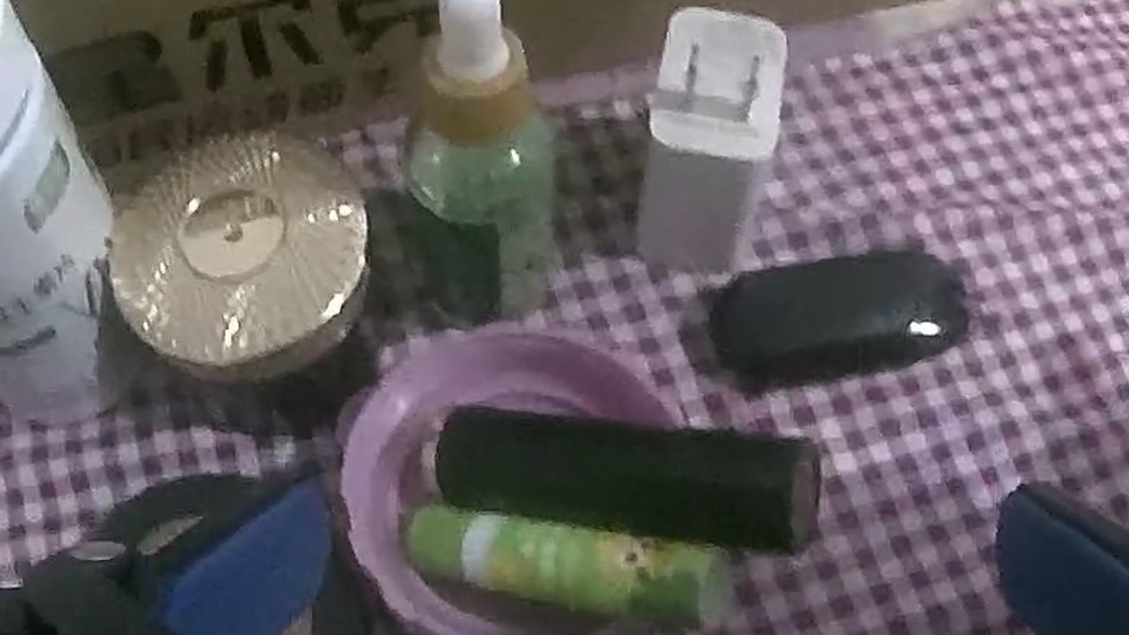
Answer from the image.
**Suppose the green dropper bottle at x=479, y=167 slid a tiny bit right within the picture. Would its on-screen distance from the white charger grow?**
no

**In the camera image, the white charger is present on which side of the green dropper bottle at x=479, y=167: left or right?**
right

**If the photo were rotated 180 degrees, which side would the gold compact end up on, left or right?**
right

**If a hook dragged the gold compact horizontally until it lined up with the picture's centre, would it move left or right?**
right

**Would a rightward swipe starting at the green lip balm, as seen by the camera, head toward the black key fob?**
yes

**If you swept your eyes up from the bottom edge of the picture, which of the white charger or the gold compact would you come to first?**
the gold compact

